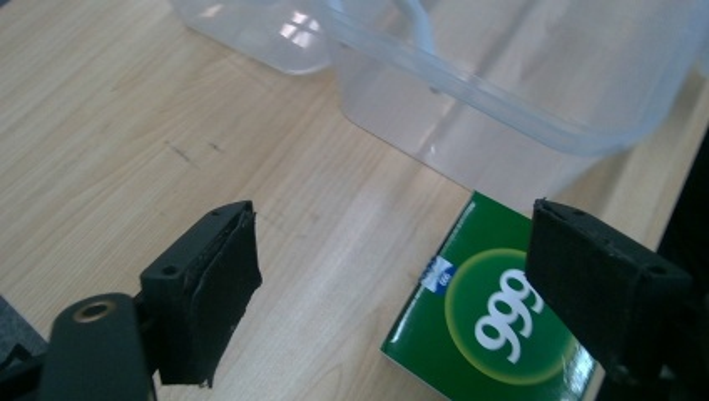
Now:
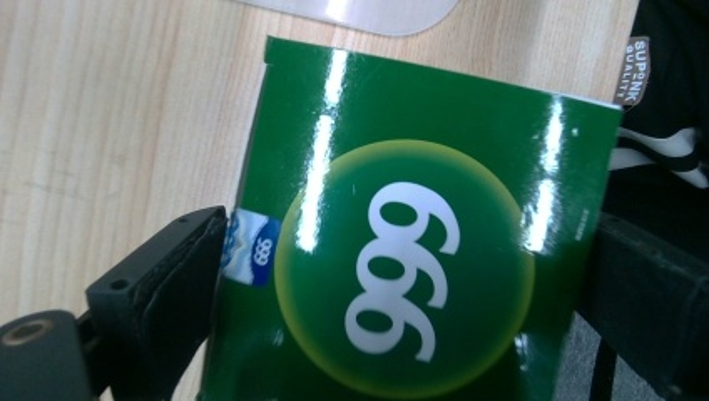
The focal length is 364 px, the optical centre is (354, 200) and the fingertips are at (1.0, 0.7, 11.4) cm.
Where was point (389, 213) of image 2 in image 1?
[510, 282]
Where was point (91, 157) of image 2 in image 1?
[298, 210]
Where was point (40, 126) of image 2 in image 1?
[279, 183]
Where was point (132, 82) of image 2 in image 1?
[342, 180]
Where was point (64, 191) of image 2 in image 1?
[274, 223]
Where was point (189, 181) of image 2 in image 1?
[353, 244]
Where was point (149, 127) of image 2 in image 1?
[341, 206]
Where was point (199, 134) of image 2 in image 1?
[369, 221]
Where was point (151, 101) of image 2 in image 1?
[348, 193]
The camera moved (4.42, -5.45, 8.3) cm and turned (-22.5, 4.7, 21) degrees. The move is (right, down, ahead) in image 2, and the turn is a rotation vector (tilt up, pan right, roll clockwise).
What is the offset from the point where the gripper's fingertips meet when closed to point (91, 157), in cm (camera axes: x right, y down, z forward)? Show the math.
Same point in image 1: (298, 210)
Lens distortion: small
Without the rotation = (298, 210) rotated by (22.5, -4.7, -21) degrees = (244, 91)
Shift in x = 244 - 91 = 153 px
Pixels from centre = 244 - 354 = -110 px
Depth = (focal length * move right - pixels from centre * move ahead) / shift = (364 * 4.42 - (-110) * 8.3) / 153 = (1608.88 - (-913)) / 153 = 2521.88 / 153 = 16.5 cm
Right of the camera ≈ -12.1 cm
Down from the camera ≈ -2.0 cm
From the fingertips = (right, down, depth) - fingertips = (-12.1, -2.0, 16.5) - (1.0, 0.7, 11.4) = (-13.1, -2.7, 5.1) cm
Is that point where the fingertips would close? no
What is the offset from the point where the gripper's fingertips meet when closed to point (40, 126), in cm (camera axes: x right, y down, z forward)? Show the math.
Same point in image 1: (279, 183)
Lens distortion: small
Without the rotation = (279, 183) rotated by (22.5, -4.7, -21) degrees = (210, 69)
Shift in x = 210 - 40 = 170 px
Pixels from centre = 210 - 354 = -144 px
Depth = (focal length * move right - pixels from centre * move ahead) / shift = (364 * 4.42 - (-144) * 8.3) / 170 = (1608.88 - (-1195.2)) / 170 = 2804.08 / 170 = 16.5 cm
Right of the camera ≈ -14.4 cm
Down from the camera ≈ -3.4 cm
From the fingertips = (right, down, depth) - fingertips = (-14.4, -3.4, 16.5) - (1.0, 0.7, 11.4) = (-15.4, -4.1, 5.1) cm
Is that point where the fingertips would close? no
